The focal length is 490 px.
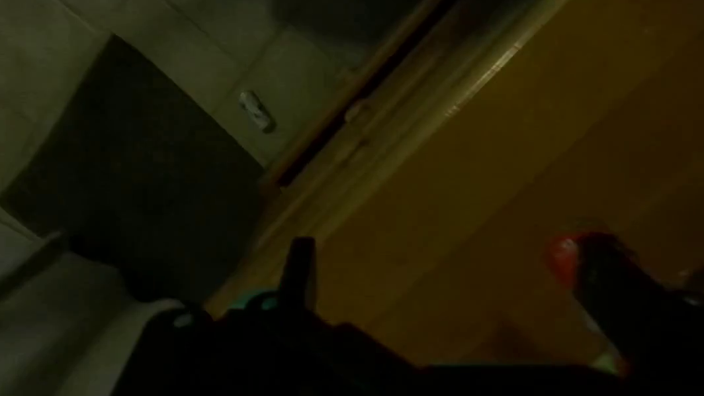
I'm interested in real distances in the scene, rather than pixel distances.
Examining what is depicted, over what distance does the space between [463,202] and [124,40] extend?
107.5 centimetres

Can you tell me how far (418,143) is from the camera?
1.095 feet

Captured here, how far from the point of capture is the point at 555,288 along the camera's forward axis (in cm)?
37.9

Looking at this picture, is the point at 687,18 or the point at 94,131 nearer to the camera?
the point at 687,18

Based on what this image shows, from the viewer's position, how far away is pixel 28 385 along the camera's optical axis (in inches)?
39.22

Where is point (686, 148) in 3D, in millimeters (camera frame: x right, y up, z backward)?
(230, 34, -332)

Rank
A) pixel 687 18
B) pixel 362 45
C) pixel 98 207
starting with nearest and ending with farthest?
pixel 687 18 < pixel 362 45 < pixel 98 207

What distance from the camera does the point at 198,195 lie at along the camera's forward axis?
1.244 m

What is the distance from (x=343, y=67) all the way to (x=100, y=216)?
741 mm

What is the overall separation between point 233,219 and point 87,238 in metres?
0.401

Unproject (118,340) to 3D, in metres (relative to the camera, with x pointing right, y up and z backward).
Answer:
(-0.558, -0.341, -1.173)

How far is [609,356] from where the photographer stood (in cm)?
40.2

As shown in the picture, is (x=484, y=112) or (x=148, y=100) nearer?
(x=484, y=112)

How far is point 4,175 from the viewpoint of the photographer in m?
1.301

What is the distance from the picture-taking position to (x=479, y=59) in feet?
1.099

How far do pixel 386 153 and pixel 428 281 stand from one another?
10.4 centimetres

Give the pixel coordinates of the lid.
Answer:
(564,259)

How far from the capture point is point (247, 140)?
4.026ft
